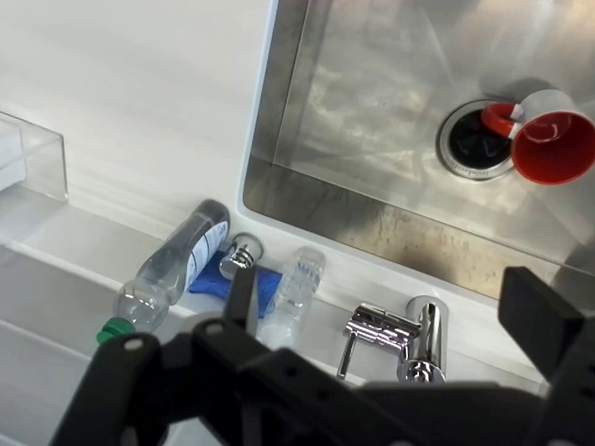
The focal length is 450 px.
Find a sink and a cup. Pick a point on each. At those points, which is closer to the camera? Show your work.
Sink: at (384, 124), depth ≈ 65.7 cm
Cup: at (555, 148), depth ≈ 56.5 cm
Comparison: 56.5 < 65.7
Closer to the camera: cup
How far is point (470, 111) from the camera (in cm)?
61.4
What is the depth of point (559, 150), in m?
0.559
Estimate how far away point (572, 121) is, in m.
0.560
